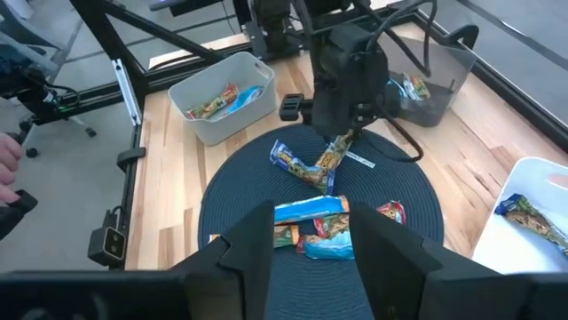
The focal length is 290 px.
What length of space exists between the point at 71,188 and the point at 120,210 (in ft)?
5.287

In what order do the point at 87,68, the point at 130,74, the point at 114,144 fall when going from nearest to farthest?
the point at 130,74
the point at 114,144
the point at 87,68

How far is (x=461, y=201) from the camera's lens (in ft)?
1.422

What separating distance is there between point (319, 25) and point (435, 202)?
12.12 inches

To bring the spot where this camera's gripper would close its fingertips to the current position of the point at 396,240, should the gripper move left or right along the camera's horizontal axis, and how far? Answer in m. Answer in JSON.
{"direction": "right", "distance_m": 0.018}

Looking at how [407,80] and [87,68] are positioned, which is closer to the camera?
[407,80]

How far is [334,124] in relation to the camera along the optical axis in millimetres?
387

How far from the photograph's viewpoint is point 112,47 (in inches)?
25.19

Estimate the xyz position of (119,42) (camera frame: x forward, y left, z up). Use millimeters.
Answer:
(637, 369, 268)

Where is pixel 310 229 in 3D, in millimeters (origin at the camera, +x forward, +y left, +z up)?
(441, -39, -103)

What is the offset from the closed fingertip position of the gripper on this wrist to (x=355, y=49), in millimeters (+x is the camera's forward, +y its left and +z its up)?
(192, -64, 137)

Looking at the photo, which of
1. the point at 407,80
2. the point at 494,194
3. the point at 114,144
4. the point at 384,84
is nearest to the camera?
the point at 384,84

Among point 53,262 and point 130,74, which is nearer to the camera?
point 130,74

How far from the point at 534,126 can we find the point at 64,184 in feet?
7.414

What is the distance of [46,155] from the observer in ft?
6.602

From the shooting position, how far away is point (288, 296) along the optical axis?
38.7 centimetres

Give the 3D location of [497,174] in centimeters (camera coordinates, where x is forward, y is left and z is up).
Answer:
(45.1, -33.6, -1.9)

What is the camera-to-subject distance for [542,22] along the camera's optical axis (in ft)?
6.787

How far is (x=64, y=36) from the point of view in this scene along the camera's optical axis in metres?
2.901

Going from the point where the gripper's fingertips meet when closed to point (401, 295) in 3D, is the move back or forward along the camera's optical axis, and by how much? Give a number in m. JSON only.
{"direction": "back", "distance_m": 0.041}

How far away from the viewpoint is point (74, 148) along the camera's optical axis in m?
2.009

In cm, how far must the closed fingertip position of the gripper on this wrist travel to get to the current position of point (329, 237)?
32.1

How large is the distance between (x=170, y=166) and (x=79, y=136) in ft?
6.504

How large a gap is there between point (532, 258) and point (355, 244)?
1.333 ft

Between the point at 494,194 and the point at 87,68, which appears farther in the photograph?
the point at 87,68

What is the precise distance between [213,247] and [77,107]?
858 millimetres

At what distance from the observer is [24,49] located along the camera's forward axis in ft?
5.631
